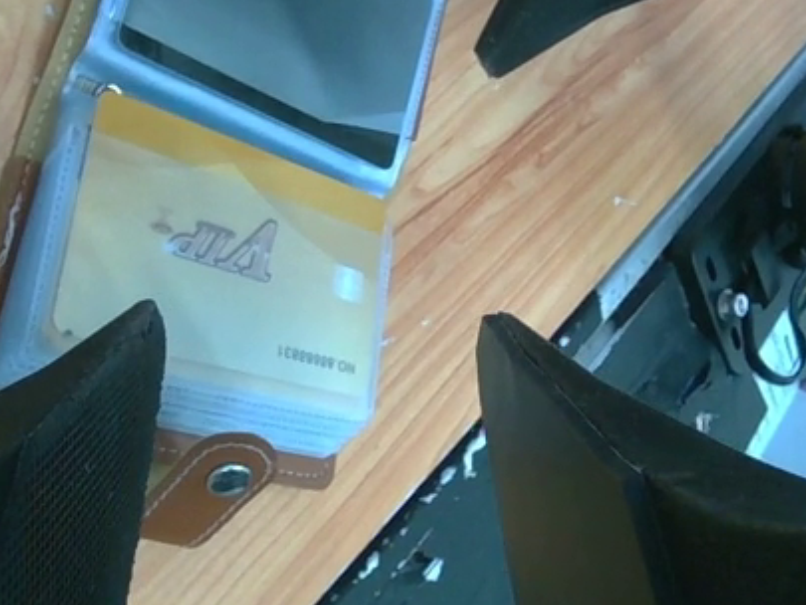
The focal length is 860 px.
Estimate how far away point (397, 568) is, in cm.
25.1
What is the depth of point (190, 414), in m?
0.187
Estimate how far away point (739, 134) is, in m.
0.394
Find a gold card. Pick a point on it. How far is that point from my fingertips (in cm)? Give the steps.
Where the fingertips would meet: at (323, 330), depth ≈ 14.9 cm
Gold card: at (221, 233), depth ≈ 19.9 cm
Ahead = object depth - fingertip depth = 19.9 - 14.9 = 5.0 cm
Right of the fingertips ≈ -2.4 cm
Down from the fingertips ≈ -1.6 cm
Total distance = sqrt(ahead^2 + right^2 + down^2) = sqrt(5.0^2 + (-2.4)^2 + (-1.6)^2) = 5.8 cm
